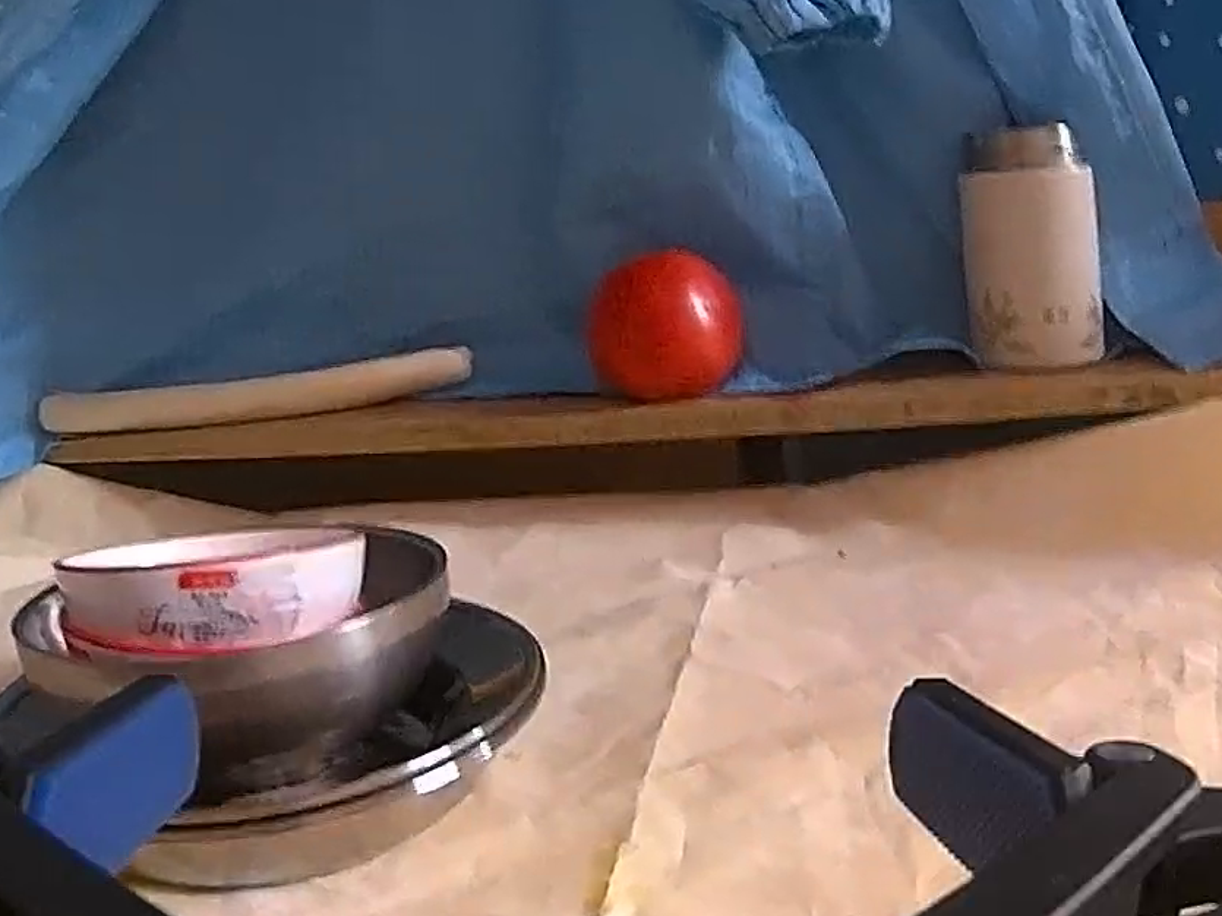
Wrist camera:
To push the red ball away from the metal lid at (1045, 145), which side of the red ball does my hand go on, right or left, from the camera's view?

Right.

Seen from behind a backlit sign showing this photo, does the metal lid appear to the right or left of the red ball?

Left.

